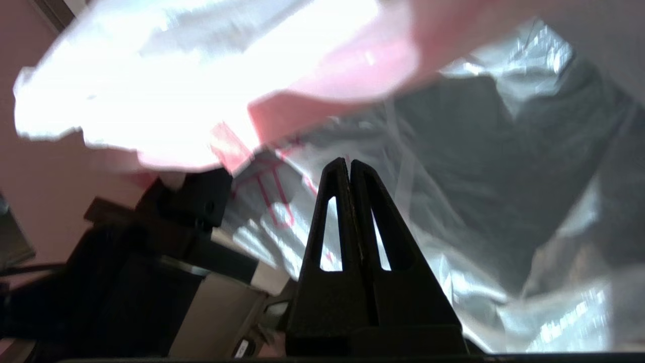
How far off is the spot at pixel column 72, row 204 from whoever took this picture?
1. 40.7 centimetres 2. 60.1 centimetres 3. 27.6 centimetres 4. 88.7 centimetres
2
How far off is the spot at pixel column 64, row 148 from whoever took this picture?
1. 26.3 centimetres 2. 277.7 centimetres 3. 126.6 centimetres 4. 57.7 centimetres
4
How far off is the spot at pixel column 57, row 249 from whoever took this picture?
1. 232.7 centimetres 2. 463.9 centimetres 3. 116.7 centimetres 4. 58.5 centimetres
4
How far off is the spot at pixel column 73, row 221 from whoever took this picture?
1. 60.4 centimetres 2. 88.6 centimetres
1
